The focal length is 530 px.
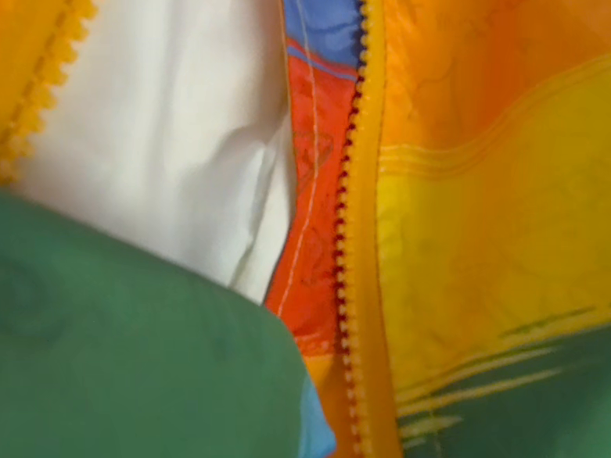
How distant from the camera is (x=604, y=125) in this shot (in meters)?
0.114

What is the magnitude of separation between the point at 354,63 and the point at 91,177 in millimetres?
65

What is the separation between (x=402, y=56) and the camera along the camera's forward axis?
13.2 cm

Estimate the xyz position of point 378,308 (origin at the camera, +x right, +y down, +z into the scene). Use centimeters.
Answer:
(1.5, 1.5, 11.3)

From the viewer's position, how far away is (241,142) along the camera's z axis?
0.100m

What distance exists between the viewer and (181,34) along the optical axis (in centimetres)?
8.8

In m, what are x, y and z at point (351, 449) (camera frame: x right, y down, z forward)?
(0.008, 0.039, 0.104)

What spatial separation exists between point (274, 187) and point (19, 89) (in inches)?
1.97

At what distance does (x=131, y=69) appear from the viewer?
0.077 meters

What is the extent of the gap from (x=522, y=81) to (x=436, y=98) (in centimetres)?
2.0

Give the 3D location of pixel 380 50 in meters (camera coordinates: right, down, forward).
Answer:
(0.017, -0.038, 0.119)

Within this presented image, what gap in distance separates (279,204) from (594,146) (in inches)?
2.63

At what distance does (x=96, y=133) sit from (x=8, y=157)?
0.49 inches

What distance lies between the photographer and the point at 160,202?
0.084m

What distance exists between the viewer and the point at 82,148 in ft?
0.234

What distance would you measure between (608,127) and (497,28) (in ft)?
0.137

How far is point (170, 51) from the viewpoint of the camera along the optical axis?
0.086m

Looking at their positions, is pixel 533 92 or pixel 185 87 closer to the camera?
pixel 185 87

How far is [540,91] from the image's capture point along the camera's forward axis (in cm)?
12.4
